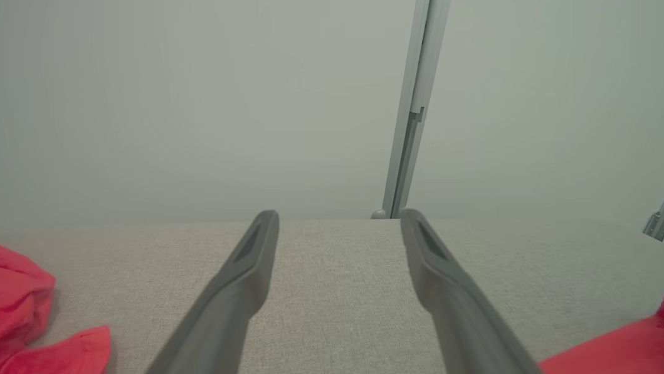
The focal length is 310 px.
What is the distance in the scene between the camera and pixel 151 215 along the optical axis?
0.668 m

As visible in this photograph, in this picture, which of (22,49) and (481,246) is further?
(22,49)

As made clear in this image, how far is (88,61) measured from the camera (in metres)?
0.544

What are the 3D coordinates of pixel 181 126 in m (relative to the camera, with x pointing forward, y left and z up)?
(0.616, 0.294, 0.118)

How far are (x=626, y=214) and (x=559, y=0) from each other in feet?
2.429

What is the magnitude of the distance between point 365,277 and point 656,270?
1.345 feet

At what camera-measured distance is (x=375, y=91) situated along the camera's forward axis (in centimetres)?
66.6

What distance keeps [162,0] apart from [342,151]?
1.395ft

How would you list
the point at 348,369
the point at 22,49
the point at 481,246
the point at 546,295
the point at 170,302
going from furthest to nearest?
the point at 22,49
the point at 481,246
the point at 546,295
the point at 170,302
the point at 348,369

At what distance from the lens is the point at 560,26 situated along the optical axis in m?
0.675

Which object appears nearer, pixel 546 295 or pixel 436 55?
pixel 546 295

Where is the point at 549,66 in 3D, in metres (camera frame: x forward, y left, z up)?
(0.709, -0.517, 0.287)

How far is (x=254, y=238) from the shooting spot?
89 mm

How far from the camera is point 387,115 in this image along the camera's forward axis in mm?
691

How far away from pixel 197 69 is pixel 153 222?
1.101 feet

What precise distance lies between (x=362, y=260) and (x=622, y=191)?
3.377 feet

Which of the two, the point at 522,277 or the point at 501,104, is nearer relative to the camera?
the point at 522,277

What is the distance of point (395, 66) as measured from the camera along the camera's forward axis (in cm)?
65.4

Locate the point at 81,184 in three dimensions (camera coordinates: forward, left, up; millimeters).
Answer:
(617, 495, 4)

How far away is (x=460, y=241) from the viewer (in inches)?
16.16

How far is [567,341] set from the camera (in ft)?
0.829

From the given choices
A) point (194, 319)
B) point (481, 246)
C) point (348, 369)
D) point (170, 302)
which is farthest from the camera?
point (481, 246)

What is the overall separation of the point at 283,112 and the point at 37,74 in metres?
0.424
